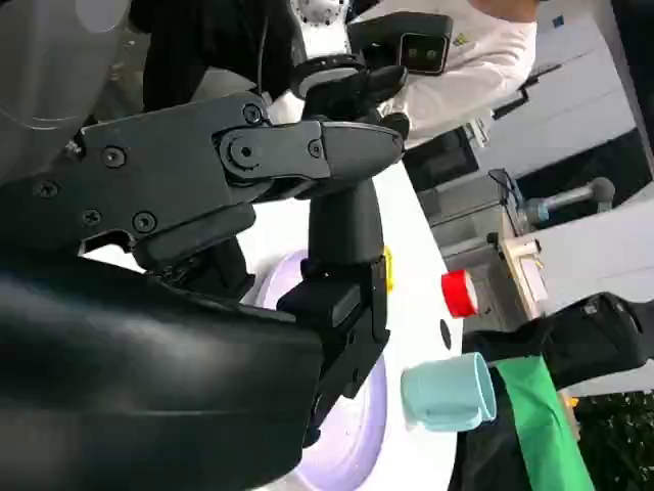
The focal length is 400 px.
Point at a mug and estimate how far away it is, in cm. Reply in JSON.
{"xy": [449, 389], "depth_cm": 46.4}
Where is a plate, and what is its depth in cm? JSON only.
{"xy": [353, 439], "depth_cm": 34.6}
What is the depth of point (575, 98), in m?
2.14
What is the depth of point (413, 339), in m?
0.57
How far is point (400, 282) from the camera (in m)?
0.58
